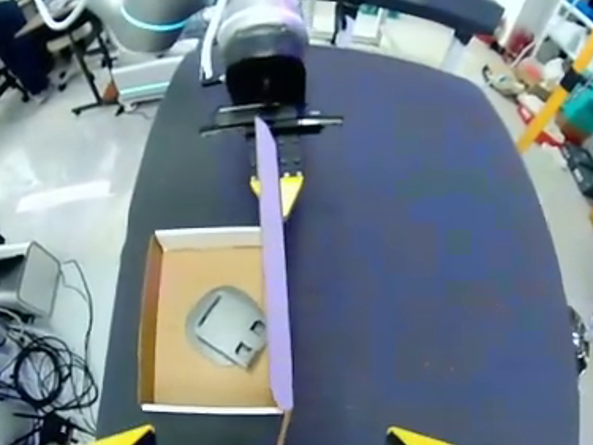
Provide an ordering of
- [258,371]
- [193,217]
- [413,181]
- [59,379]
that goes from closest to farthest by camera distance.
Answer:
[258,371]
[193,217]
[413,181]
[59,379]

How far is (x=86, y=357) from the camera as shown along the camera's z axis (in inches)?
34.50

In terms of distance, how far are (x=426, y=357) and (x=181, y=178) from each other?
0.40 m

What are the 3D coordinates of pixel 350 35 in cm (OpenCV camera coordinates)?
(23.5, -80.3, 123.3)

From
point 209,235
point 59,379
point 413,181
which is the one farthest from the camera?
point 59,379

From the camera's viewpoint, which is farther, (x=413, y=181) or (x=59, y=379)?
(x=59, y=379)

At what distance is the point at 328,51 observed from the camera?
2.209 feet

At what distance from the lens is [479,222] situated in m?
0.47

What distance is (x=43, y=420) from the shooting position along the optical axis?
0.72 m

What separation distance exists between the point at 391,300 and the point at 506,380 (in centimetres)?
20.4

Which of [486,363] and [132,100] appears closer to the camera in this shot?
[486,363]

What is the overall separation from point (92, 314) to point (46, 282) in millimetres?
220

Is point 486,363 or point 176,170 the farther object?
point 176,170

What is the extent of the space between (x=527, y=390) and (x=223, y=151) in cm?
56.1

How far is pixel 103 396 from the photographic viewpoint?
29.1cm

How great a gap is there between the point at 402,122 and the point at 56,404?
1.26 metres

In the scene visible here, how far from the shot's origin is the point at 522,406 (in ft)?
1.07

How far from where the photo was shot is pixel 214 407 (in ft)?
0.92

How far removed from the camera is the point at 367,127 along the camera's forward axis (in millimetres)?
543

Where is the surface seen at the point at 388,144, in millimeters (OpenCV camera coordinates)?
(150, -133, 527)

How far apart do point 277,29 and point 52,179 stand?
1.63 metres

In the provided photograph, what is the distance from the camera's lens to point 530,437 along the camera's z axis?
302 millimetres

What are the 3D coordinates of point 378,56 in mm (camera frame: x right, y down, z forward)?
(192, -396, 690)
